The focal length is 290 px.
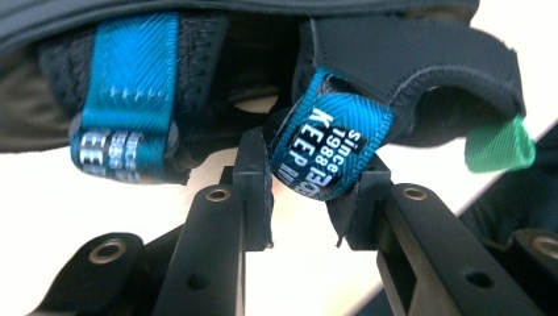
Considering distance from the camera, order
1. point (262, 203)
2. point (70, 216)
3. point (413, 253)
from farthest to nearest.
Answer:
point (70, 216) → point (262, 203) → point (413, 253)

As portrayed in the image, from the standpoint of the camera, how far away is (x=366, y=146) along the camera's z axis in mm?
80

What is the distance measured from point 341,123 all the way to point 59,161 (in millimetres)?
165

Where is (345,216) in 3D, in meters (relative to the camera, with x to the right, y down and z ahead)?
(0.021, 0.018, 0.089)

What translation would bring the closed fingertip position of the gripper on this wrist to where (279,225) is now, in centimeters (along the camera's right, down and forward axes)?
(-0.4, 4.4, 5.9)

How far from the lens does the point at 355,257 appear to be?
169 millimetres

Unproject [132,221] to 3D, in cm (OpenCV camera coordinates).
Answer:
(-8.5, 3.7, 16.4)

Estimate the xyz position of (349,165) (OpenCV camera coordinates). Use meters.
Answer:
(0.020, 0.002, 0.083)

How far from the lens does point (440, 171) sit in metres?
0.172

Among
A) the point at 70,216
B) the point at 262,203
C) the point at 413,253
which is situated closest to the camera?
the point at 413,253

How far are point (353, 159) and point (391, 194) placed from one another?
1.4 cm

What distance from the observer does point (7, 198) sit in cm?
16.1

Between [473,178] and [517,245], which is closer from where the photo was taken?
[517,245]

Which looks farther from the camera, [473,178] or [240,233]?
[473,178]

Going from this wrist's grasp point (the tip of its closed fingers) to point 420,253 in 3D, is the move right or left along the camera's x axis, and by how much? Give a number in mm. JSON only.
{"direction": "right", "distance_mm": 24}

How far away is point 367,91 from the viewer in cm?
7.9

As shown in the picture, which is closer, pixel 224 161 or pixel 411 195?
pixel 411 195

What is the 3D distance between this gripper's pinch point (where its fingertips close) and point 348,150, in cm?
3.0

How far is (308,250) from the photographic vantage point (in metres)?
0.168

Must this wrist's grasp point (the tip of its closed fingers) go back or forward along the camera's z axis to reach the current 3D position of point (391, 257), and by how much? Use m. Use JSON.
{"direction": "back", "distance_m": 0.030}

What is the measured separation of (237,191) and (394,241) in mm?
44

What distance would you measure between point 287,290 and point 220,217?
120 millimetres

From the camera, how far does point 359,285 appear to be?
170 mm

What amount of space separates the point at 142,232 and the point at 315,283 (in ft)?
0.344

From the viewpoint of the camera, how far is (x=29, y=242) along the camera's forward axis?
162 mm

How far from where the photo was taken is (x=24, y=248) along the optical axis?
0.162m
